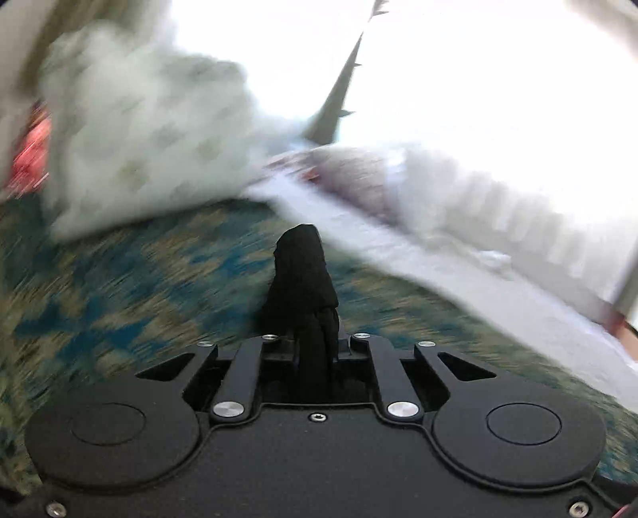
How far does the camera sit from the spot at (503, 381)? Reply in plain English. The photo places the spot at (503, 381) at a depth of 0.06m.
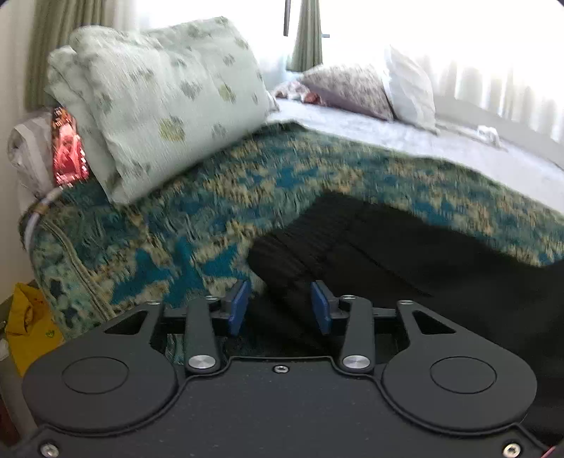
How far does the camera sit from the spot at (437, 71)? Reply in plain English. The photo places the spot at (437, 71) at a depth of 1.19m.
